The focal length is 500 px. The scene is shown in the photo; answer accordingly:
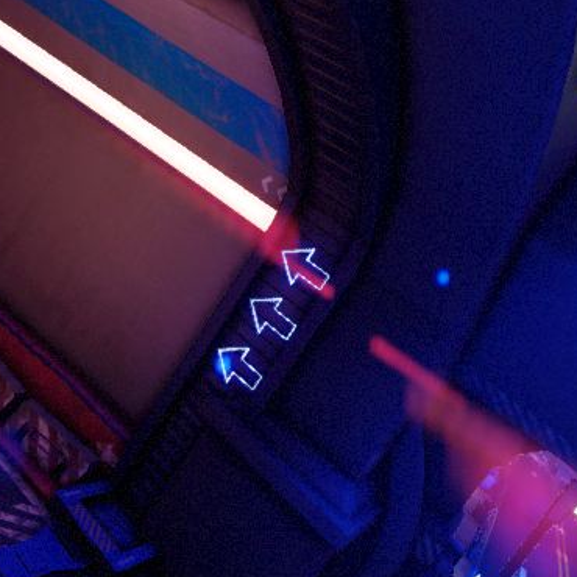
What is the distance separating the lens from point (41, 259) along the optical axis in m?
15.9

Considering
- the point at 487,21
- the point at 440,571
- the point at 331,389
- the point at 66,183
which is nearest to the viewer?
the point at 487,21

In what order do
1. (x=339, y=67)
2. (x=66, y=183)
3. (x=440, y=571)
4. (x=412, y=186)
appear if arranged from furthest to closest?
(x=66, y=183) → (x=440, y=571) → (x=412, y=186) → (x=339, y=67)

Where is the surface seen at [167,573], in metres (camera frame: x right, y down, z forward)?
(-2.73, 6.62, 11.66)

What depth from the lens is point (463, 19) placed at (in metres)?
6.32

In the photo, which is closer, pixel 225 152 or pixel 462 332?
pixel 462 332

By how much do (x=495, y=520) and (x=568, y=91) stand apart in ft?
96.6

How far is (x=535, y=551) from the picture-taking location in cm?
2759

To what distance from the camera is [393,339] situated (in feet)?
34.4

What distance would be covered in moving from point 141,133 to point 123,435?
8.57 m

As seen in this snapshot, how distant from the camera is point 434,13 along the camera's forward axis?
6620 mm

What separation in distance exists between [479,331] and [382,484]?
4369 mm

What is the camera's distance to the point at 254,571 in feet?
34.9

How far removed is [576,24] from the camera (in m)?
5.10

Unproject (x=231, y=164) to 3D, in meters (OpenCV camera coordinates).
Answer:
(-1.36, -3.14, 13.25)

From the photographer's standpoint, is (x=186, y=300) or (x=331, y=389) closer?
(x=331, y=389)

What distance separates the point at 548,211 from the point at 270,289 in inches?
249

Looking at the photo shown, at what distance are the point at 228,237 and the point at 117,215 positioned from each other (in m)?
3.69

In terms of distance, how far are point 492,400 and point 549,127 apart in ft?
24.7

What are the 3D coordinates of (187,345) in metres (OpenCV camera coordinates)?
(-2.58, 1.55, 13.61)

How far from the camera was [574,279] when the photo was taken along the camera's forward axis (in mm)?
8867

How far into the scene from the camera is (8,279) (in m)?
16.3
